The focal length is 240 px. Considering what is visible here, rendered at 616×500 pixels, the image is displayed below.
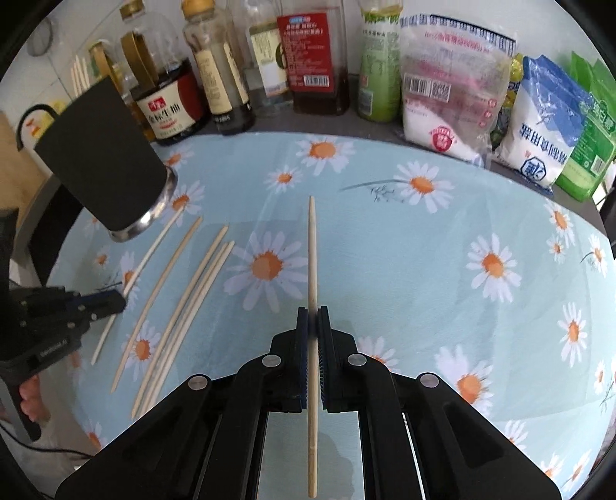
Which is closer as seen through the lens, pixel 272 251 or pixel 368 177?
pixel 272 251

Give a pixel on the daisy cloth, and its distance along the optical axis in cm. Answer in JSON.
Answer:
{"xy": [424, 269], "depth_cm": 16.1}

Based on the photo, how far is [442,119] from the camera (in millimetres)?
182

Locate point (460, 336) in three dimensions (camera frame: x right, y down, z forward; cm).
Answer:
(10.7, 5.7, 13.4)

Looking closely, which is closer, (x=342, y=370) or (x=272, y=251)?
(x=342, y=370)

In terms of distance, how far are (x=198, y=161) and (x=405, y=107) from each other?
0.820 ft

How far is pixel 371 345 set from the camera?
5.60 inches

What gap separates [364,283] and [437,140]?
0.577 ft

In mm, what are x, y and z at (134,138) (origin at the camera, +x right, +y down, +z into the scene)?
(-176, -119, 171)

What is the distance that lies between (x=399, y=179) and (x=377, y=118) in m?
0.104

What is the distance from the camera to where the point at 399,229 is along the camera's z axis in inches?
7.04

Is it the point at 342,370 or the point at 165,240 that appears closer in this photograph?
the point at 342,370

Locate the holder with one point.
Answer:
(100,169)

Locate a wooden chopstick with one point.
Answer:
(313, 262)

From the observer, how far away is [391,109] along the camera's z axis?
0.232 m

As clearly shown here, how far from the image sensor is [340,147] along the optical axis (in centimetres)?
23.1

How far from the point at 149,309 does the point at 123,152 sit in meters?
0.154

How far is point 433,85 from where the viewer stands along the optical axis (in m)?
0.161

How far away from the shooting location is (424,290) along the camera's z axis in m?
0.154

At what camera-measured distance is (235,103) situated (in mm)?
234
